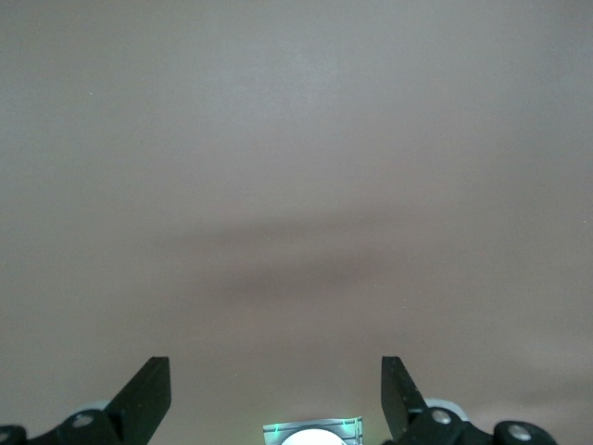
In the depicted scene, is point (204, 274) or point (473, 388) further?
point (473, 388)

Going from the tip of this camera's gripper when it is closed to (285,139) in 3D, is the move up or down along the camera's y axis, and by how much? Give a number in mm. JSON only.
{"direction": "up", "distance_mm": 201}

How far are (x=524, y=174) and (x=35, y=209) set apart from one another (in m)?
0.82

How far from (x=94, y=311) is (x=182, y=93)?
1.342 ft

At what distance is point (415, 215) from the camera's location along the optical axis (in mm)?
611

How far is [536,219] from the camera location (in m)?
0.62

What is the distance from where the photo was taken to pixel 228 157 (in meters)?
0.58

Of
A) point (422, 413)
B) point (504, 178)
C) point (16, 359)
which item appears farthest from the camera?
point (16, 359)

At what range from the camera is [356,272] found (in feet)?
2.07

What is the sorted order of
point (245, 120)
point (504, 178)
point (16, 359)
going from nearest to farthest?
1. point (245, 120)
2. point (504, 178)
3. point (16, 359)

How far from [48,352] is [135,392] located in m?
0.69

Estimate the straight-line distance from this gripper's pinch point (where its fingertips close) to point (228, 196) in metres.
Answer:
0.46

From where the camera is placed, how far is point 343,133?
1.888ft

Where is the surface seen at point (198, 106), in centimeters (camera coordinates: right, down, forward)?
(-15.7, -18.8, 55.8)

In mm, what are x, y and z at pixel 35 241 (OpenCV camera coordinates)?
(-444, 25, 599)

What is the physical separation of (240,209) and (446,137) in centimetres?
35.7

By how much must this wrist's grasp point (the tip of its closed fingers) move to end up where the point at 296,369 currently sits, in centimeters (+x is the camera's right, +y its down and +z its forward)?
(0.4, 20.6, 50.9)

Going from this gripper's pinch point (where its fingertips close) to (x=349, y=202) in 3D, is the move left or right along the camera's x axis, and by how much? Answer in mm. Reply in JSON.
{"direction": "right", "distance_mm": 95}

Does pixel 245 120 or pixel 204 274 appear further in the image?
pixel 204 274

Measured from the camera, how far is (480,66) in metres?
0.56

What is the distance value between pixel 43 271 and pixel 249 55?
50.1 cm

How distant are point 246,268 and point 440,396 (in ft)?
1.50

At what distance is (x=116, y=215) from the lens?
0.59m

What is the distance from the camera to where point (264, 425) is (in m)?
0.70

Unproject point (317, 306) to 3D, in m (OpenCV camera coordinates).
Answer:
(0.032, 0.143, 0.645)

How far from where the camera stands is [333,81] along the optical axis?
0.56 metres

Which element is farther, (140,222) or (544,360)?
(544,360)
